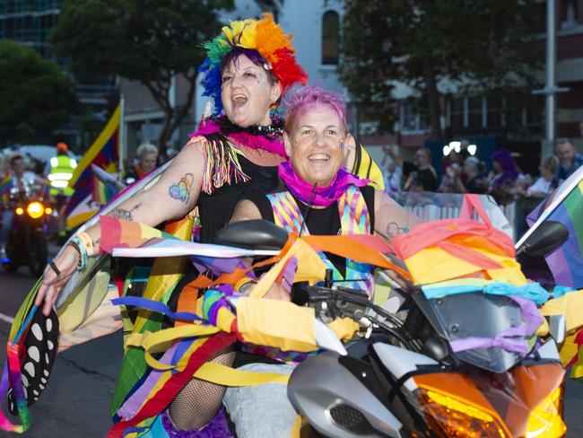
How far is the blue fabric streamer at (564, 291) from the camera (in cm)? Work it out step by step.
Edges: (552, 297), (573, 289)
Actual span: about 7.1 cm
Apparent span = sqrt((573 - 552)^2 + (297 - 289)^2) = 22 px
Focal length: about 1050 px
Depth = focal length * actual span / apparent span = 1050 * 7.1 / 22 = 338.9 cm
